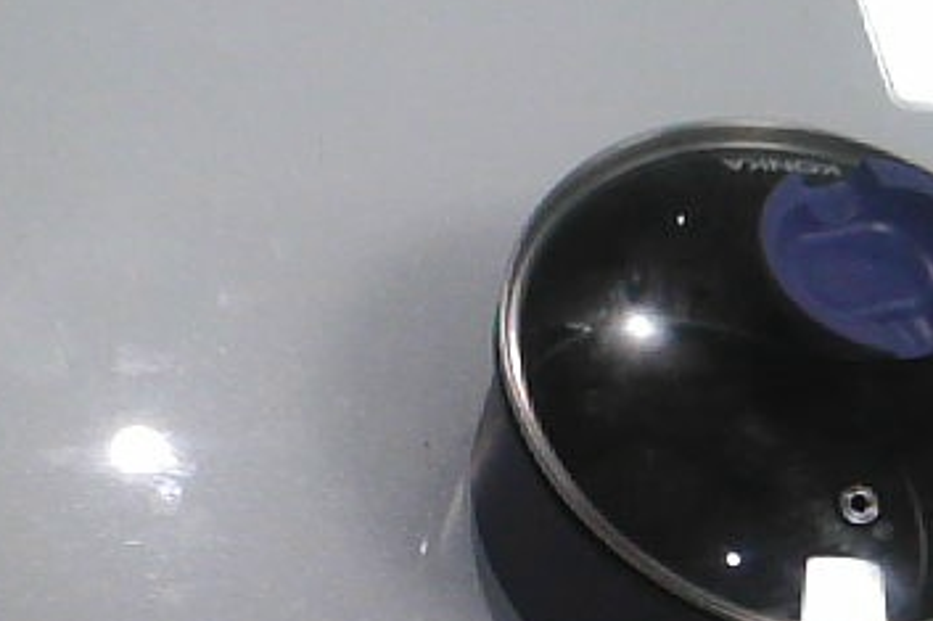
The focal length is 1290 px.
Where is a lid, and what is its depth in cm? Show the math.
Pixel: (794, 373)
Endpoints: (696, 605), (915, 167)
Size in pixels = √((915 - 696)² + (605 - 167)²) = 490 px
Actual size ≈ 13.1 cm
Distance from the camera = focal length · actual size / size in pixels = 1290 · 13.1 / 490 = 34.5 cm
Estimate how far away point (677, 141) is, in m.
0.408
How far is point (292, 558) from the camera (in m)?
0.412
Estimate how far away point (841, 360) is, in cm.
34.7
